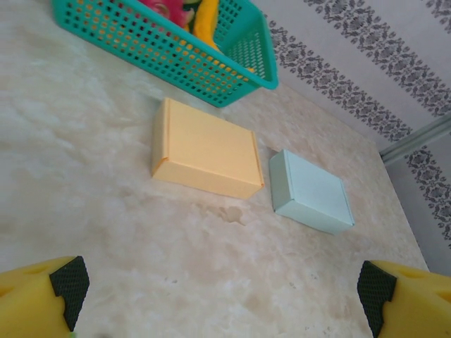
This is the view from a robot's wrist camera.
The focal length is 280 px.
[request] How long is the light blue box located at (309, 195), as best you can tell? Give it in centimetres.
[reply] The real-world length of the light blue box located at (309, 195) comes to approximately 16.4 cm.
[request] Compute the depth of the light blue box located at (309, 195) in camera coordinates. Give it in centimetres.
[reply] The distance between the lens and the light blue box located at (309, 195) is 44.3 cm.
